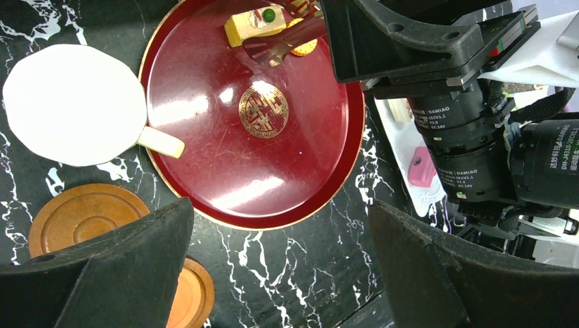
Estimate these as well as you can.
Q: open gripper how much for the round gold emblem (mm)? Roughly is fine.
A: 69
Q: In this picture, how far from the camera is the round gold emblem (mm)? Roughly is fine.
A: 384
